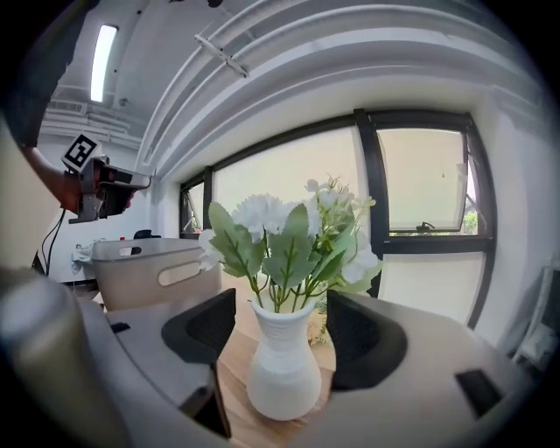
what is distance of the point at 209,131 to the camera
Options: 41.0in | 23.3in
41.0in
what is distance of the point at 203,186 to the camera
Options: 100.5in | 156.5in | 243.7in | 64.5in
64.5in
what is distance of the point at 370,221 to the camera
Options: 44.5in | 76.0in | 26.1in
26.1in
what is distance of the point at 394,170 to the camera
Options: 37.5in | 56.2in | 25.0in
25.0in
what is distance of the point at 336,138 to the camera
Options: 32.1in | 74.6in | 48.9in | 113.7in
32.1in
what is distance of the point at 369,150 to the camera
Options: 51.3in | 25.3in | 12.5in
25.3in
